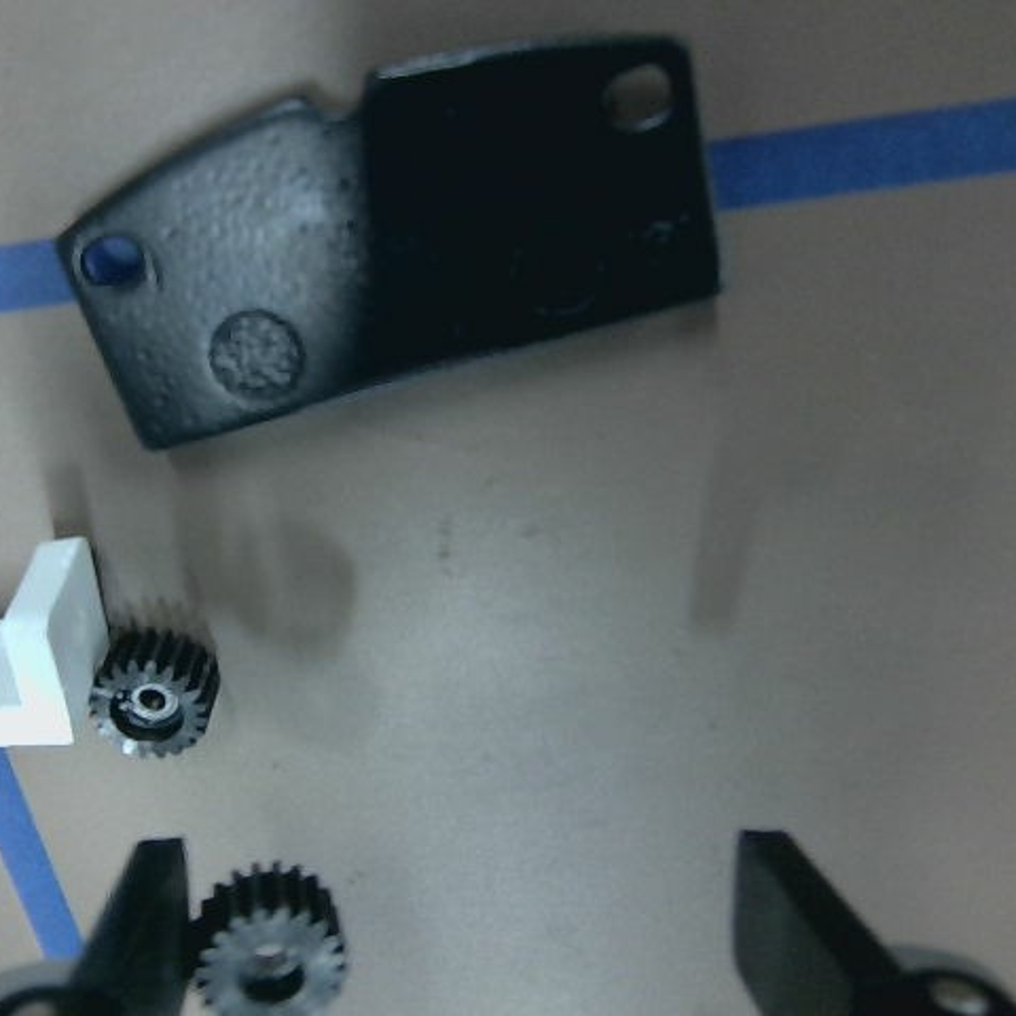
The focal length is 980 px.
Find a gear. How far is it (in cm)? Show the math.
Location: (155, 686)
Edge pixels: (136, 755), (170, 633)
Size in the image = √((170 − 136)² + (755 − 633)²) = 127 px
True size ≈ 2.3 cm
Distance = focal length × true size / size in the image = 980 × 2.3 / 127 = 17.7 cm
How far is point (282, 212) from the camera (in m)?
0.135
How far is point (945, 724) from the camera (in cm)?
18.1
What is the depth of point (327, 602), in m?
0.174
